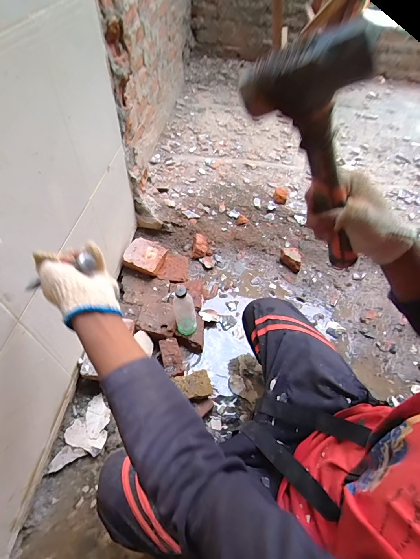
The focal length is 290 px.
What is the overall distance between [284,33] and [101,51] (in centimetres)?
152.0

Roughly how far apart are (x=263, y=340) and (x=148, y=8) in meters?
1.33

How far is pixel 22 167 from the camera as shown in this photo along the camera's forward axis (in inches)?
18.04

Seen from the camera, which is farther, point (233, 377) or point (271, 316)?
point (233, 377)

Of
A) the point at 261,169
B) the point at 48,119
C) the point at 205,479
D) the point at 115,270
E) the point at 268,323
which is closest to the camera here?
the point at 205,479

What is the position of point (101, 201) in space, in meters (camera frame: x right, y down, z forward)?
(-0.283, -0.203, 0.764)

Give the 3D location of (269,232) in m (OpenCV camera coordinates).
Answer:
(0.237, -0.185, 1.158)

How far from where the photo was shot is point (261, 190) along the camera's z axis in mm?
1279

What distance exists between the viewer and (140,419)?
0.29m

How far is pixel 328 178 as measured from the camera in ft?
1.01

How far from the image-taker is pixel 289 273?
106.3cm

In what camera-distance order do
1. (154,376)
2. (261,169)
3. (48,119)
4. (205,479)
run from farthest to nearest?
(261,169), (48,119), (154,376), (205,479)

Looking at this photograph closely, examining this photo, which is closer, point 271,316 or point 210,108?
point 271,316

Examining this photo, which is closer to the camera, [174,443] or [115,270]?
[174,443]

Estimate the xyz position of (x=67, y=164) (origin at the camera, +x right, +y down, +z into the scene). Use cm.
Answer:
(-28.3, -23.0, 58.5)

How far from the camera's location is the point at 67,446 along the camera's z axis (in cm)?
69.8

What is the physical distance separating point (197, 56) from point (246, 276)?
1776 millimetres

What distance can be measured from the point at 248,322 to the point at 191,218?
569mm

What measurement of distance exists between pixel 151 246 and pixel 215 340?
365 millimetres

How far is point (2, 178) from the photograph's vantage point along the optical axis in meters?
0.42

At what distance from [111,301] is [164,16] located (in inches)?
63.67

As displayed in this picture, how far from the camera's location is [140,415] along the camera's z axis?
29.1cm

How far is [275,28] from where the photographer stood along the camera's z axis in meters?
1.68
